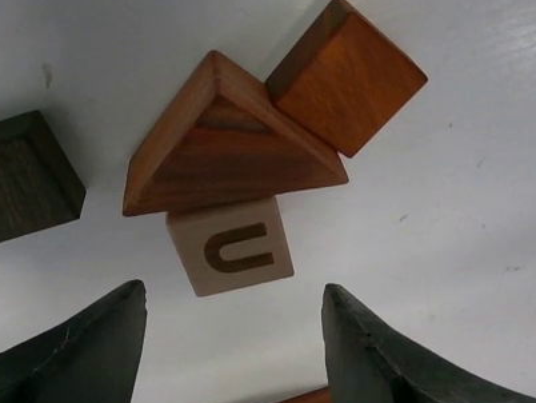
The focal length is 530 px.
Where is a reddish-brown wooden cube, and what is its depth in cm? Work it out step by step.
Pixel: (347, 72)
Opposite edges: (302, 127), (384, 35)
Apparent size = sqrt((384 - 302)^2 + (127 - 35)^2) = 123 px
Physical size ≈ 3.0 cm
Depth = focal length * physical size / apparent size = 530 * 3.0 / 123 = 12.9 cm
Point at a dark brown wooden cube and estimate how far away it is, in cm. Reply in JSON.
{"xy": [7, 174], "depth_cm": 14.0}
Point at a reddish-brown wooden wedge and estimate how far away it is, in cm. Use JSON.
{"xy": [230, 147], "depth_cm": 12.4}
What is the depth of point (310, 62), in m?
0.129
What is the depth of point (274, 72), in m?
0.143
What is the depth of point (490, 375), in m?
0.248
